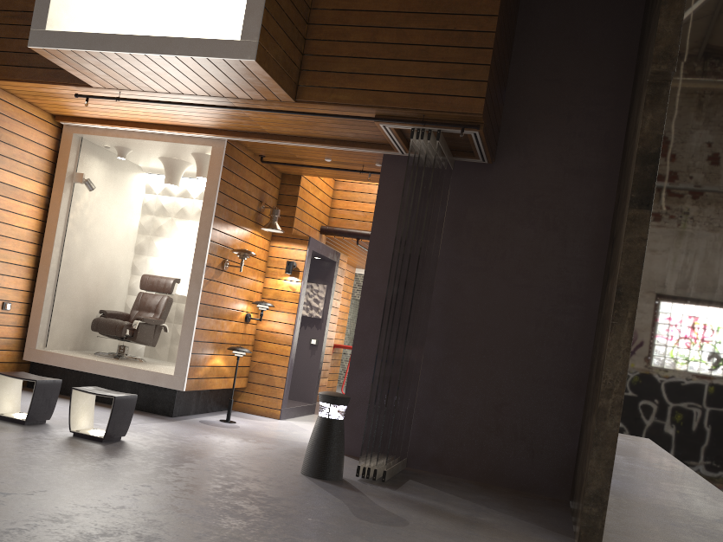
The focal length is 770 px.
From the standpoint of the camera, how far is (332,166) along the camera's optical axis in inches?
351

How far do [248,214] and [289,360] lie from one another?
1897 millimetres

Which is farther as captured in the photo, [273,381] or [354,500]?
[273,381]

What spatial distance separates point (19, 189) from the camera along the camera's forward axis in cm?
811

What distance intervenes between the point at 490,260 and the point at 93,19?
4.22 metres

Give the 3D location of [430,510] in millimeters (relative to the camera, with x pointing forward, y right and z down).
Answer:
(5585, 511, 1762)

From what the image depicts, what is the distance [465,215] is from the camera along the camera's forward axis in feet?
24.8

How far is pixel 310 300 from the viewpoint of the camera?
10.8 meters

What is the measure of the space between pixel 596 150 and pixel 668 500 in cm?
377

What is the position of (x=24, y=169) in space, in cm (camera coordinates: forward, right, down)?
(815, -360, -109)

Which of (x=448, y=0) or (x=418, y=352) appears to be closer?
(x=448, y=0)

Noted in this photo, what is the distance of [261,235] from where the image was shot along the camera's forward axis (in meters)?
9.41

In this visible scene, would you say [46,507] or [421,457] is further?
[421,457]

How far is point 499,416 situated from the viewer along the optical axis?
285 inches

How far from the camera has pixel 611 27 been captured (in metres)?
7.45

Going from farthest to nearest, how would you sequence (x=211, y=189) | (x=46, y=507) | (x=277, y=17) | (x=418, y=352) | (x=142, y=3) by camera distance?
(x=211, y=189)
(x=142, y=3)
(x=418, y=352)
(x=277, y=17)
(x=46, y=507)

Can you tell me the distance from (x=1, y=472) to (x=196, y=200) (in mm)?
5811

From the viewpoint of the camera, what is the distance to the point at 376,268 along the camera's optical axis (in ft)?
25.3

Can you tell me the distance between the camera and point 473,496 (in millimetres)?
6424

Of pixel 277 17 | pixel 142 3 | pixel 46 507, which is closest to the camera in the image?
pixel 46 507

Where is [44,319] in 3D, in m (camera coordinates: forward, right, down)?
(8.46, -3.55, 0.54)

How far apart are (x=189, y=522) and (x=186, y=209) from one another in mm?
6342

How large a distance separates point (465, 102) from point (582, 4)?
85.6 inches
